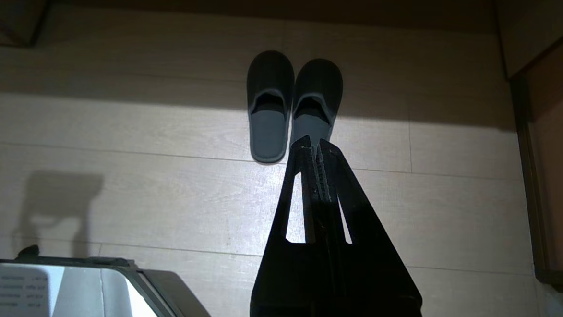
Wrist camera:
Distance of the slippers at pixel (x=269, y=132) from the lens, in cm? 69.0 cm
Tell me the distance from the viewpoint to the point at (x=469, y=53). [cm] 75.7 cm
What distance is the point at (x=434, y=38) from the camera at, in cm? 77.3 cm
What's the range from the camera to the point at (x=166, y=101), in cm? 73.3 cm
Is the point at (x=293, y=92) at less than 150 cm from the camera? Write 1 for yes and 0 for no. 1
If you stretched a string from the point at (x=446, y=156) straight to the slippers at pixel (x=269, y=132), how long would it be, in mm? 399 mm
